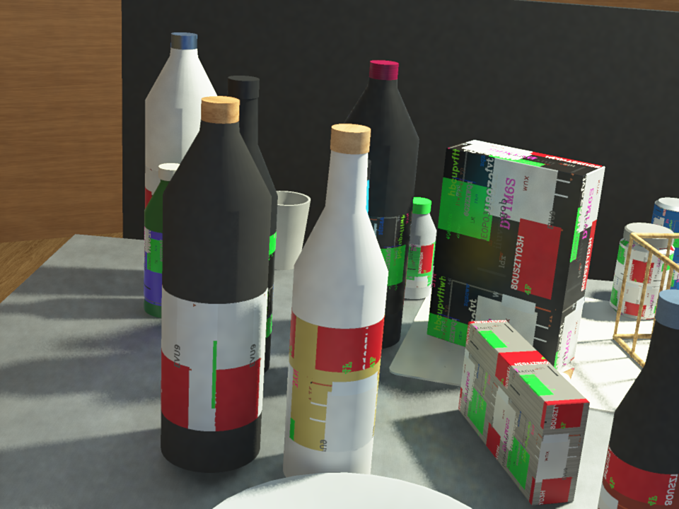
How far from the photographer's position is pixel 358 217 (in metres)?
0.77

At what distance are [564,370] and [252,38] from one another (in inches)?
30.93

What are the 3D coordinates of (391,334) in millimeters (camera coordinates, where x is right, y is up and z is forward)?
(58, -89, 1104)

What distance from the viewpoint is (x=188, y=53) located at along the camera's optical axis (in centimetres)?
114.0

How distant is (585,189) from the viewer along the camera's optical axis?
1.00 meters

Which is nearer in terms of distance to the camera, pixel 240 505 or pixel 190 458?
pixel 240 505

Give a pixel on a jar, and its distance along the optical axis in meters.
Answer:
(639,271), 1.209 meters

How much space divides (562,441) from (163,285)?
351mm

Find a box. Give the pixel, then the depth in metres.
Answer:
[514, 245], 1.049 metres

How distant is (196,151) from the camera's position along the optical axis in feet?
2.54

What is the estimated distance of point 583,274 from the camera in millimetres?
1062

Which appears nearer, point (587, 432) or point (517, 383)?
point (517, 383)

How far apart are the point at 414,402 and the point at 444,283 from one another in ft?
0.58

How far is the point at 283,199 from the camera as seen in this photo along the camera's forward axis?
52.95 inches

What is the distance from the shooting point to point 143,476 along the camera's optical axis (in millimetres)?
826

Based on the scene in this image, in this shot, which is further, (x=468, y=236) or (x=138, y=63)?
(x=138, y=63)

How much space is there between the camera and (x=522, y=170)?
3.358 ft

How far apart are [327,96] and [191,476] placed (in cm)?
88.7

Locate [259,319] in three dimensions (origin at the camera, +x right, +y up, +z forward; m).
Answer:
(-0.067, -0.054, 0.819)
